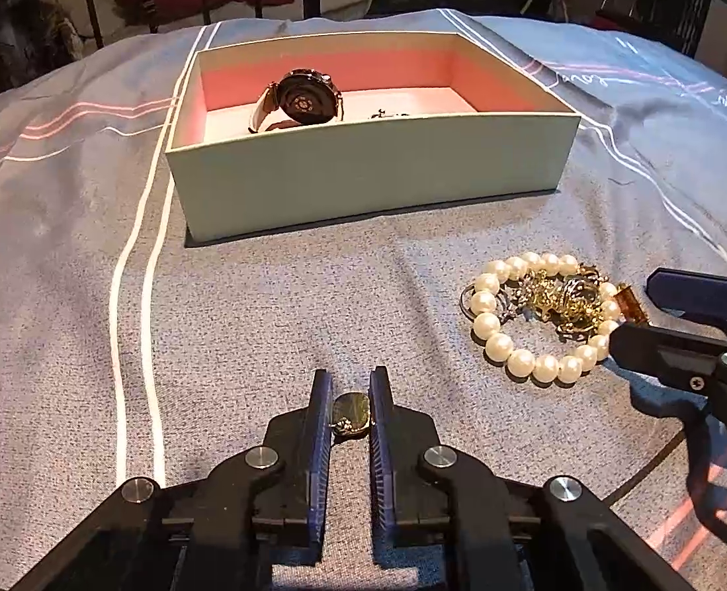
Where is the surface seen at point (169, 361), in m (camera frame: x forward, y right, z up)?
(0.128, -0.067, -0.023)

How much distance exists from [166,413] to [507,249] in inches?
5.91

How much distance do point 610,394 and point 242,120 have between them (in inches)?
10.36

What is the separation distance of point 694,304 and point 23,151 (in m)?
0.43

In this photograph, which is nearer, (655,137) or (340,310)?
(340,310)

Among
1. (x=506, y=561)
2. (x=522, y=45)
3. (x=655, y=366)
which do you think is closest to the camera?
(x=506, y=561)

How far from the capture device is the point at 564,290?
14.8 centimetres

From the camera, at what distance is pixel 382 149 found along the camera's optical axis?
0.16 meters

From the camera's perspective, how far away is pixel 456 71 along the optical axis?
0.918ft

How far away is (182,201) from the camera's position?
0.15 m

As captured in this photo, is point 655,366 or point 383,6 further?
point 383,6

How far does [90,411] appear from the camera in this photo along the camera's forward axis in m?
0.11

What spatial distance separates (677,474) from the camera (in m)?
0.09

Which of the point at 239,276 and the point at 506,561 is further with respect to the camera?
the point at 239,276

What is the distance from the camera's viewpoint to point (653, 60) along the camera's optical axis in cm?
42.6

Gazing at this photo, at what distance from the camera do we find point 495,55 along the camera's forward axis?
0.23 m

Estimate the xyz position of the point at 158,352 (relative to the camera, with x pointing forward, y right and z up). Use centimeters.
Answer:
(13.0, -7.2, -2.1)

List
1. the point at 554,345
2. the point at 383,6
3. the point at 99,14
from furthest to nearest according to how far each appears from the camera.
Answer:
the point at 383,6, the point at 99,14, the point at 554,345

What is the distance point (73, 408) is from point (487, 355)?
14.7cm

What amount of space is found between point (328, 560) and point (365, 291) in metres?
0.10

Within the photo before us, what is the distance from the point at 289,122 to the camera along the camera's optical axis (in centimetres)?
24.7

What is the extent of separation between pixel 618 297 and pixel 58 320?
229mm

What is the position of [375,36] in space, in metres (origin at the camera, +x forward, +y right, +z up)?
(0.249, 0.010, 0.185)
